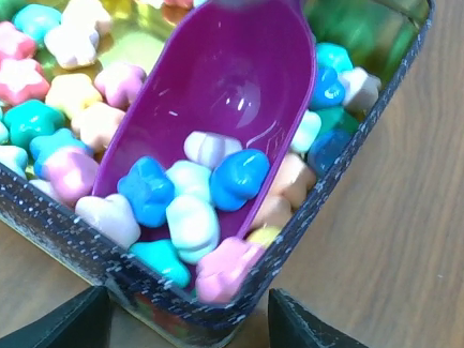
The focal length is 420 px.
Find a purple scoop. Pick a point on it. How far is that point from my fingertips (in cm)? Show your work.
Where the fingertips would meet: at (188, 299), depth ≈ 14.8 cm
Purple scoop: at (232, 74), depth ≈ 16.9 cm
Forward = object depth - fingertip depth = 16.9 - 14.8 = 2.1 cm
Right of the fingertips ≈ 1.6 cm
Down from the fingertips ≈ -8.8 cm
Straight-line distance = sqrt(forward^2 + right^2 + down^2) = sqrt(2.1^2 + 1.6^2 + (-8.8)^2) = 9.2 cm
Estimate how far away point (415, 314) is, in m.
0.17
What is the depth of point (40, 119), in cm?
16.7
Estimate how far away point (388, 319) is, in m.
0.16
